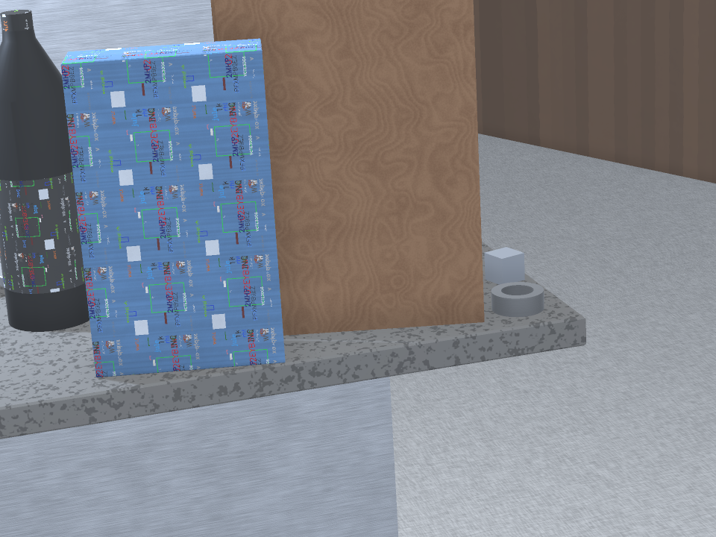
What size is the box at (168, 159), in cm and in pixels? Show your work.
Real size ~ 29.5 cm
Opposite edges: (160, 46), (185, 370)
Size in pixels = sqrt((185 - 160)**2 + (370 - 46)**2) = 325 px
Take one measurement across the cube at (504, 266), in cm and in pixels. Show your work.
Real size ~ 3.8 cm
Opposite edges: (503, 248), (505, 283)
Size in pixels = sqrt((505 - 503)**2 + (283 - 248)**2) = 35 px
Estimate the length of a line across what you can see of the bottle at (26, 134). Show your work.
Real size ~ 31.4 cm
Opposite edges: (13, 11), (49, 330)
Size in pixels = sqrt((49 - 13)**2 + (330 - 11)**2) = 321 px
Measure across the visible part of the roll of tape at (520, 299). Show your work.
Real size ~ 5.0 cm
Opposite edges: (491, 299), (543, 299)
Size in pixels = 543 - 491 = 52 px
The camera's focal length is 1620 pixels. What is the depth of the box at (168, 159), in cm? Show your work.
Distance = focal length * real size / size in pixels = 1620 * 29.5 / 325 = 147.0 cm
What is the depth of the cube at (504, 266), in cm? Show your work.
Distance = focal length * real size / size in pixels = 1620 * 3.8 / 35 = 175.9 cm
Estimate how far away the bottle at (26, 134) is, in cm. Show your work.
Distance = focal length * real size / size in pixels = 1620 * 31.4 / 321 = 158.5 cm
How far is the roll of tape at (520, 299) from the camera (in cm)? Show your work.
Distance = focal length * real size / size in pixels = 1620 * 5.0 / 52 = 155.8 cm
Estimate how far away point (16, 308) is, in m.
1.61
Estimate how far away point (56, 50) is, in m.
2.07
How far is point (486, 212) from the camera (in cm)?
538.3
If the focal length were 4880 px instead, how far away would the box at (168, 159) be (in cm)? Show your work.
Distance = focal length * real size / size in pixels = 4880 * 29.5 / 325 = 443.0 cm
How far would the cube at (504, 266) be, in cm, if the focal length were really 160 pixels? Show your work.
Distance = focal length * real size / size in pixels = 160 * 3.8 / 35 = 17.4 cm
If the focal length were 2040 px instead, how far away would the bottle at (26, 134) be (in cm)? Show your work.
Distance = focal length * real size / size in pixels = 2040 * 31.4 / 321 = 199.6 cm
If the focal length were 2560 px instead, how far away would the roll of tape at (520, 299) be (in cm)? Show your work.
Distance = focal length * real size / size in pixels = 2560 * 5.0 / 52 = 246.2 cm
